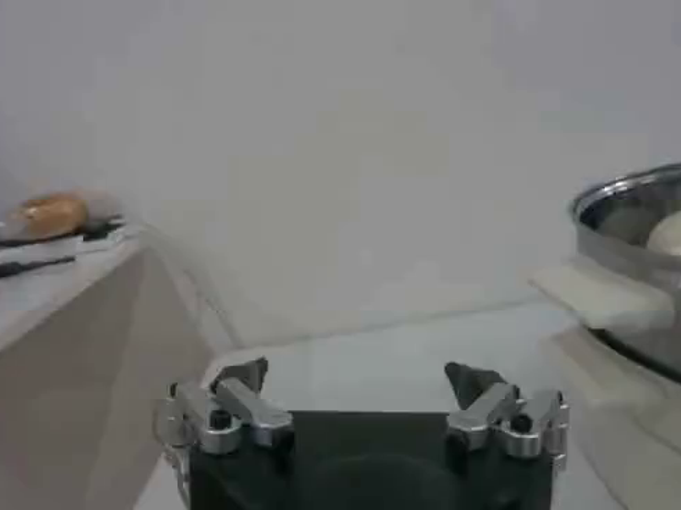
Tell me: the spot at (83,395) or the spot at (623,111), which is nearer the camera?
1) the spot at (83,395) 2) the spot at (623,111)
2) the spot at (623,111)
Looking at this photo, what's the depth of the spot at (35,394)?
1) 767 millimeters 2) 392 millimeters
1) 767 millimeters
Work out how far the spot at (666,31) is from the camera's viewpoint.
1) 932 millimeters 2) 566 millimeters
2) 566 millimeters
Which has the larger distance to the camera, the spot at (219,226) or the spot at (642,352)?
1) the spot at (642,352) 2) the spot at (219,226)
2) the spot at (219,226)
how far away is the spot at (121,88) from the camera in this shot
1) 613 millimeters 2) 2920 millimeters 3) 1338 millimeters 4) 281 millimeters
1) 613 millimeters
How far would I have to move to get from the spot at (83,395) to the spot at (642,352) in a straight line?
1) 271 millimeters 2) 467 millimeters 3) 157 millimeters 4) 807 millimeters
4) 807 millimeters
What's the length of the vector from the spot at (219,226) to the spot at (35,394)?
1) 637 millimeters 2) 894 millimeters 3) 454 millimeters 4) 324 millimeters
3) 454 millimeters
